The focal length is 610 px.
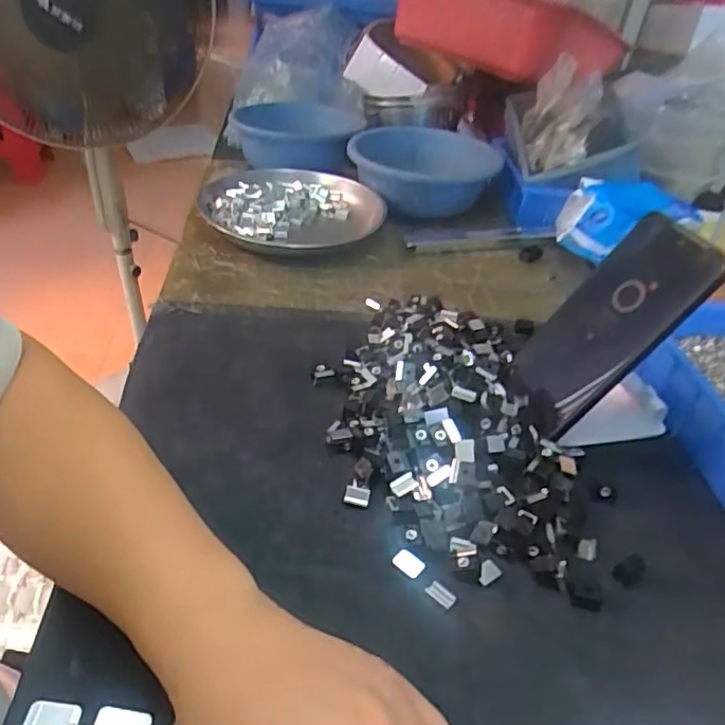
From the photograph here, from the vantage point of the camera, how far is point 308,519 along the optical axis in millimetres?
401

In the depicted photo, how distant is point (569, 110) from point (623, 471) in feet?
1.56

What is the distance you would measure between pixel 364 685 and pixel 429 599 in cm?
12.7

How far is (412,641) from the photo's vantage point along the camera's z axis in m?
0.35

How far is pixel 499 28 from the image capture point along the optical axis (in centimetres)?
98.4

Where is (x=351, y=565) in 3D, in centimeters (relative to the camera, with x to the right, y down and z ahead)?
(-0.8, 12.8, 38.2)

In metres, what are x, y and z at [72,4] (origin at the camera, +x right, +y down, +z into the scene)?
(-0.469, -0.576, 0.960)

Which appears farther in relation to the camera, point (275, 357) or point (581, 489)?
point (275, 357)

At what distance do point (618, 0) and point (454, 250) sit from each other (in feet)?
3.38

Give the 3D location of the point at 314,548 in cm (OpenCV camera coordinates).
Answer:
(-3.1, 11.9, 38.5)

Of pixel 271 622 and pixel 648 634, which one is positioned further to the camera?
pixel 648 634

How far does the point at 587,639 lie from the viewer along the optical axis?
363mm

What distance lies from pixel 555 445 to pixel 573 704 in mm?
179

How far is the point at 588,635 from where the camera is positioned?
0.36 m

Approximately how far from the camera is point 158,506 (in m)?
0.30

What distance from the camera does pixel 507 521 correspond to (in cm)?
39.9

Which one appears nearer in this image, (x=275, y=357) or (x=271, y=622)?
(x=271, y=622)

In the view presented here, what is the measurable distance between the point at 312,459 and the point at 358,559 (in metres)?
0.09

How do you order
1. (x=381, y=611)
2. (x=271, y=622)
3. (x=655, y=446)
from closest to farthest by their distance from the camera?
1. (x=271, y=622)
2. (x=381, y=611)
3. (x=655, y=446)

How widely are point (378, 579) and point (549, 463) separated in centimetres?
15.5

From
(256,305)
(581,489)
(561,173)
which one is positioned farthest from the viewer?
(561,173)

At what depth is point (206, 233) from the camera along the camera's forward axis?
718 millimetres

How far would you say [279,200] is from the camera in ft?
2.63
